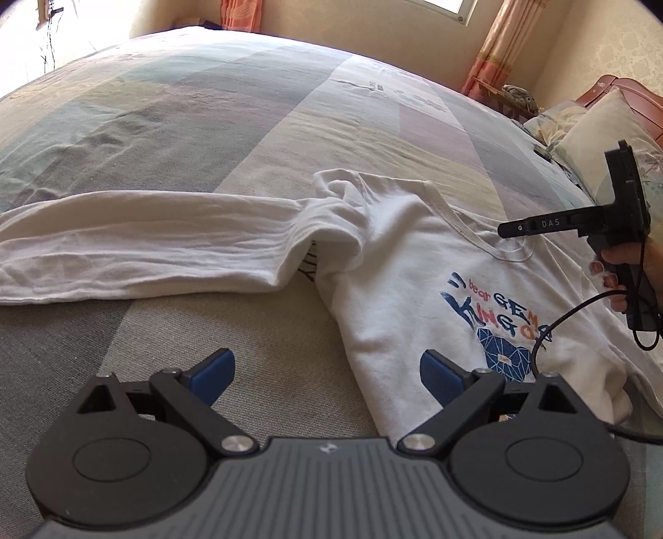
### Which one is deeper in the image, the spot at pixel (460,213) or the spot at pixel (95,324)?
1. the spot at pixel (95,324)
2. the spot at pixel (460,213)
2

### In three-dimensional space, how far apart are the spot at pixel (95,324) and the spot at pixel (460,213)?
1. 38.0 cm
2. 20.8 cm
1

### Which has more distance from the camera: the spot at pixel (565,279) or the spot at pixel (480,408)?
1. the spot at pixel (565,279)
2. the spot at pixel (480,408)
1

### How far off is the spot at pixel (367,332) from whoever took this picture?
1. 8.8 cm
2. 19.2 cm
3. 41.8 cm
2

